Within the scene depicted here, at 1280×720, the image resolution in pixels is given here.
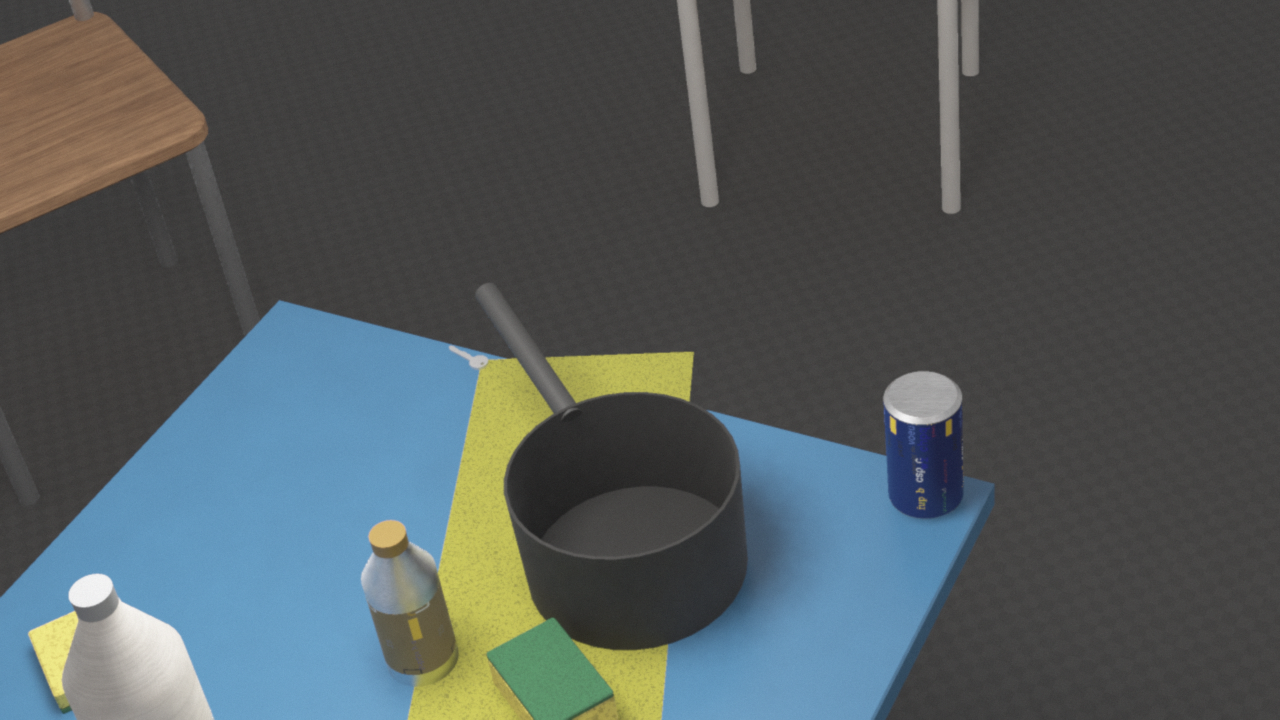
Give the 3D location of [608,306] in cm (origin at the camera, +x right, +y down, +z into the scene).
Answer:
(-4.7, -8.0, 301.4)

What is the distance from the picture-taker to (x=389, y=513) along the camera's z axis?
184.1 cm

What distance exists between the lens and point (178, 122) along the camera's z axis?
2684 millimetres

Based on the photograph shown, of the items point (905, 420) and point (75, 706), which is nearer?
point (75, 706)

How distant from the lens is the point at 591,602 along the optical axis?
1.65 meters

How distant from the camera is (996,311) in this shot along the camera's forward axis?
290.2 centimetres

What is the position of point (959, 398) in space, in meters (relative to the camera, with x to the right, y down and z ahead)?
(0.270, 0.033, 1.692)

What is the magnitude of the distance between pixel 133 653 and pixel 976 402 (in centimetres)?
160.6

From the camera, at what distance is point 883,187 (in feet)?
10.36

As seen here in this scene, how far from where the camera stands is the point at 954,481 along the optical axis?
1733mm

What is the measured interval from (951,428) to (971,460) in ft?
3.31

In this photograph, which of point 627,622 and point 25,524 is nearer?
point 627,622

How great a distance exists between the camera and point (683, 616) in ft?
5.47

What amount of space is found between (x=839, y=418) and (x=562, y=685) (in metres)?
1.22

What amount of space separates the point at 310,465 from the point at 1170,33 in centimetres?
202.4

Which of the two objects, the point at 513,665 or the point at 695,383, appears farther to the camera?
the point at 695,383

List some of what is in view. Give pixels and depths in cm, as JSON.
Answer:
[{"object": "key", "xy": [474, 361], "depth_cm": 198.5}, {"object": "can", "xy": [924, 444], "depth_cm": 169.2}]

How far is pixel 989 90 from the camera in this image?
332.5cm
